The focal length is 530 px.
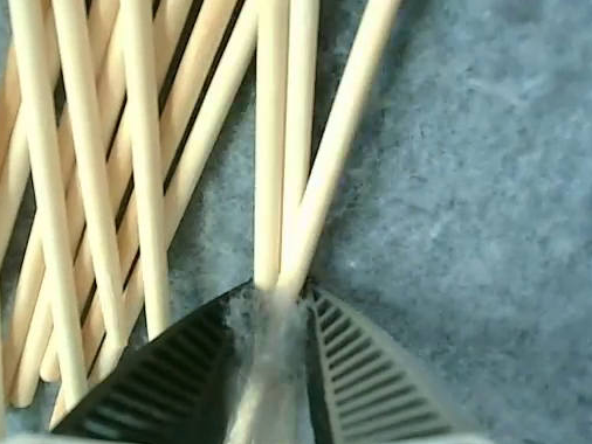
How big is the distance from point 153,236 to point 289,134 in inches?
1.53

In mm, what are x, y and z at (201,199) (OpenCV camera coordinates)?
(-22, -5, 120)

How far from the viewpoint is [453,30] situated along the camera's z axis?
0.101m

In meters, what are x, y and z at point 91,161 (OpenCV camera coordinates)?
(-0.044, -0.013, 0.113)

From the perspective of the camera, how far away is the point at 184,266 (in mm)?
127

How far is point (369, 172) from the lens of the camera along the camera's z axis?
11.2cm

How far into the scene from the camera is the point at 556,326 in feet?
0.391

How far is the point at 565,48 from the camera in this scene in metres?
0.100

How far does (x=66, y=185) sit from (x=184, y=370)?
52 mm

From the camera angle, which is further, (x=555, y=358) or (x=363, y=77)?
(x=555, y=358)

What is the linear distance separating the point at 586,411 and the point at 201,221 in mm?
99

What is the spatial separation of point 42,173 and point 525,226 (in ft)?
0.343

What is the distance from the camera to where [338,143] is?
4.19 inches

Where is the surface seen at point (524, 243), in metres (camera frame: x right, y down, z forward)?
(0.048, 0.005, 0.113)

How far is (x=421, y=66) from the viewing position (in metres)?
0.104

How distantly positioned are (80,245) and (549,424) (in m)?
0.120

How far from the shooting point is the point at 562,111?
0.341 ft

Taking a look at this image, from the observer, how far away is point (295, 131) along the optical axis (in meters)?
0.107
